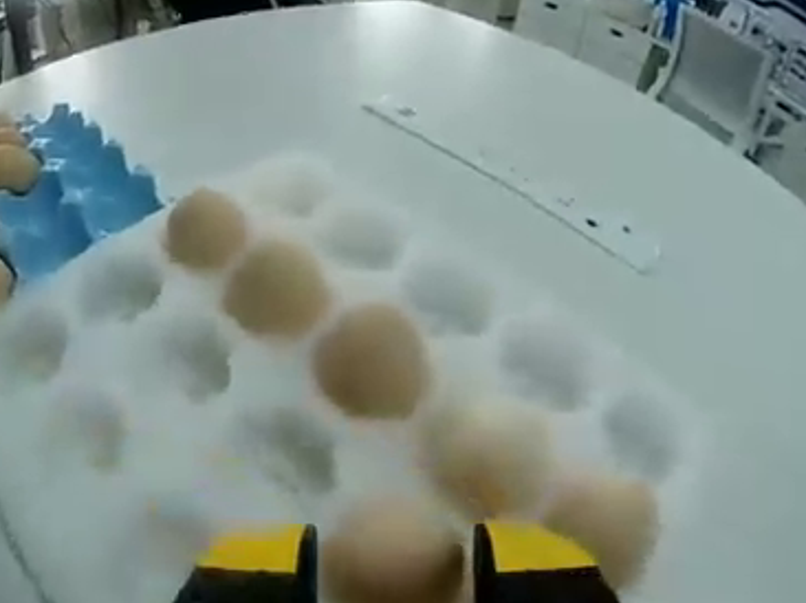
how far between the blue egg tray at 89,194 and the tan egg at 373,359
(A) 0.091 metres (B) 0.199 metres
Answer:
(B) 0.199 metres
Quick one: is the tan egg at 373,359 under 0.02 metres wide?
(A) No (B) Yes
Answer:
(A) No
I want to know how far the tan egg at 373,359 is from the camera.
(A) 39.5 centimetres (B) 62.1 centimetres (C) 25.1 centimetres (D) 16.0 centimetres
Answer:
(D) 16.0 centimetres
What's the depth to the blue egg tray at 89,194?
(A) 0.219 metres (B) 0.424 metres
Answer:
(A) 0.219 metres
